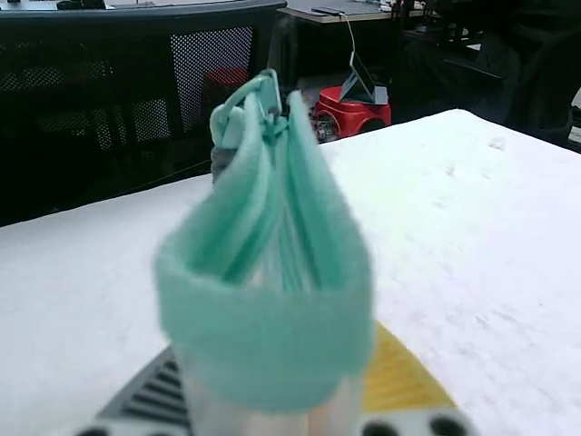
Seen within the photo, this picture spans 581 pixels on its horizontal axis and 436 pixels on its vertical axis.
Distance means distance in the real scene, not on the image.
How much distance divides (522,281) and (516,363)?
0.303 ft

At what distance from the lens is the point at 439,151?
57.3 centimetres

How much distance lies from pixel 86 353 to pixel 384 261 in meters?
0.26

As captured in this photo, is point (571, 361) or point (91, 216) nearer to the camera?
point (571, 361)

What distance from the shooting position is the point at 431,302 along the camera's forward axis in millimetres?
337

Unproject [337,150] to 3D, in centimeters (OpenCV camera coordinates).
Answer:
(6.5, -10.0, 58.5)

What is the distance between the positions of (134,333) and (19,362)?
0.08m

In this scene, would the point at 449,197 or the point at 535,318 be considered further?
the point at 449,197

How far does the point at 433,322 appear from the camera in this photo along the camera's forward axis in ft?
1.05

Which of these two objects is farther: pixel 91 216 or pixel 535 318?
pixel 91 216

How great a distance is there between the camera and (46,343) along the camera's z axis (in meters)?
0.31

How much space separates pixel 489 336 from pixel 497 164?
30.1 centimetres

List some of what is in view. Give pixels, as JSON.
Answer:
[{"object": "mint zipper band", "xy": [273, 310]}]

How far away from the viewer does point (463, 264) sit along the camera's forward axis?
374 mm

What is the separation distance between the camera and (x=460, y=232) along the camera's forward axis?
0.41 metres

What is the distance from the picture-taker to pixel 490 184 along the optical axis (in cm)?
49.2

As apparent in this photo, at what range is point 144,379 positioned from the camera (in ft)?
0.30

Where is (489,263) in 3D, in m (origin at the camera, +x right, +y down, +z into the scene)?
(0.180, 0.039, 0.374)
